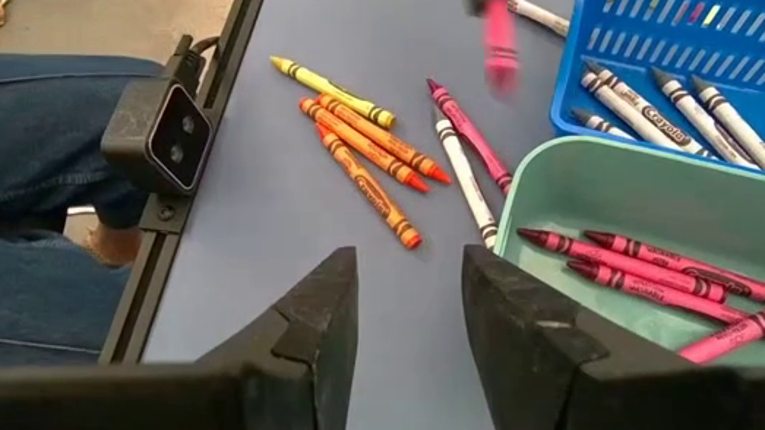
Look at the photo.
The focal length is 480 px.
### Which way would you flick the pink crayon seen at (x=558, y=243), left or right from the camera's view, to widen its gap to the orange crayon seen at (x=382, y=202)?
right

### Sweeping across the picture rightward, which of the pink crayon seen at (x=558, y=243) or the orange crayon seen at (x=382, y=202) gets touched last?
the pink crayon

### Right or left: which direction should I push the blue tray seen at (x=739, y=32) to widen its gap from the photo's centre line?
right

